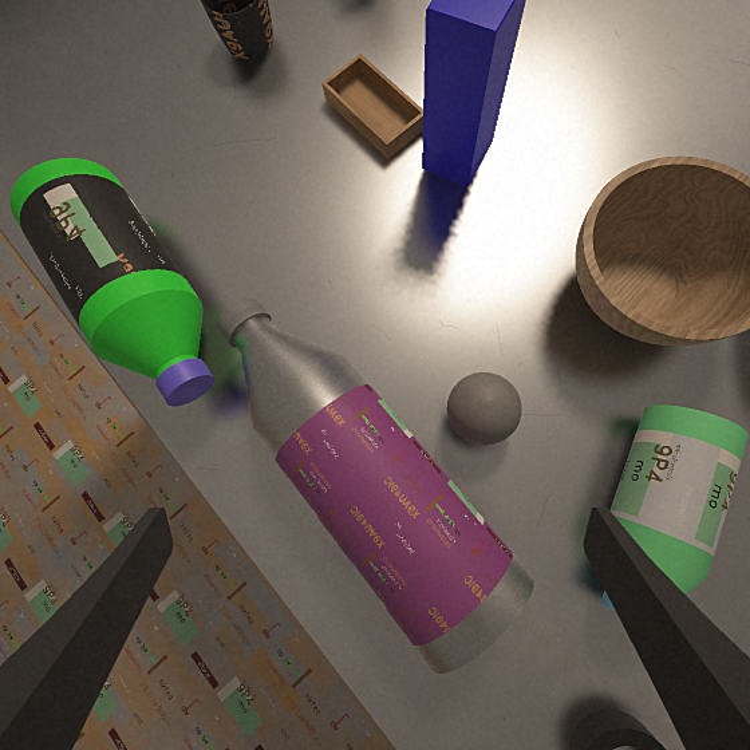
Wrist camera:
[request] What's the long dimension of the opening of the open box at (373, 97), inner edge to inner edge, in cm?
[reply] 6.8
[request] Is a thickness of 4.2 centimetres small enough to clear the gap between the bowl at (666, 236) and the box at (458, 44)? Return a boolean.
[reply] true
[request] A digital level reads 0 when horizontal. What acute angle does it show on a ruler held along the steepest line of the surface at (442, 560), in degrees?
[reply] 9
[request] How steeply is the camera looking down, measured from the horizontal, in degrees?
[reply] 76
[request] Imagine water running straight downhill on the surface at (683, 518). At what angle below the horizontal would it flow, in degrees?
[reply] 7
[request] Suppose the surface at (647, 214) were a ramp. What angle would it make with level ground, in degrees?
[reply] 58
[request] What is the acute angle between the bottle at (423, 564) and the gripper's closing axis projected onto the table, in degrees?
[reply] 50
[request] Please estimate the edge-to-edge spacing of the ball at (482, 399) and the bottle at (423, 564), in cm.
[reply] 2.2
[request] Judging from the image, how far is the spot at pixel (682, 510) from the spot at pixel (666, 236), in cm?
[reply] 17.2
